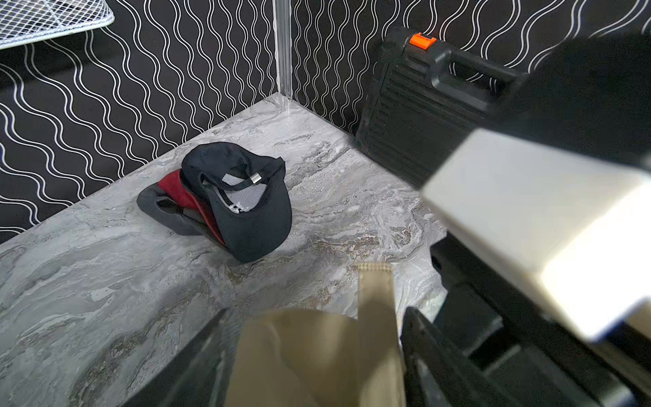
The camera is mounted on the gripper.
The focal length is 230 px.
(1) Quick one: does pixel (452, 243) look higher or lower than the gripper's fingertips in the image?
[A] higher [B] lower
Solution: A
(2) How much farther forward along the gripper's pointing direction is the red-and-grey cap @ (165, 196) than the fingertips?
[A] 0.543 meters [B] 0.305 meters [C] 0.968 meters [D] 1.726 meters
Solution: B
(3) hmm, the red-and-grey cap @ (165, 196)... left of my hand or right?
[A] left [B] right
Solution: A
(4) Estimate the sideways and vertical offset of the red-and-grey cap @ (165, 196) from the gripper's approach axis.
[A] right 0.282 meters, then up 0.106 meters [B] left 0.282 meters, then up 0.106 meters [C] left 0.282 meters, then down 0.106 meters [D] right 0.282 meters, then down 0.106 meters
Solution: C
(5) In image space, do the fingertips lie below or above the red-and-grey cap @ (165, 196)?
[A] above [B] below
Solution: B
